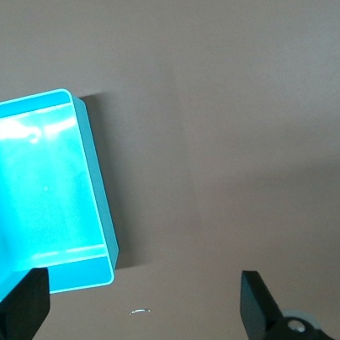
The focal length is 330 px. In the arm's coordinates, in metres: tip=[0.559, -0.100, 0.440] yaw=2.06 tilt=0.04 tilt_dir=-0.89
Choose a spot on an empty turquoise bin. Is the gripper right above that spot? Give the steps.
Empty turquoise bin: at (96, 178)
Going straight down, the gripper lands at: (171, 175)
Error right in the image ≈ -0.130 m
Error up in the image ≈ 0.002 m
Image right, in the arm's axes = (cos(yaw), sin(yaw)) = (cos(2.06), sin(2.06)) = (-0.470, 0.883)
Image up, in the arm's axes = (-sin(yaw), cos(yaw)) = (-0.883, -0.470)
Move = error right · image right + error up · image up = -0.130 · (-0.470, 0.883) + 0.002 · (-0.883, -0.470) = (0.059, -0.116) m
New position = tip + move = (0.559, -0.100) + (0.059, -0.116) = (0.618, -0.216) m
Distance to move = √(0.059² + (-0.116)²) = 0.130 m
Lined up (within 0.02 m)? 0.130 ≥ 0.02, so no
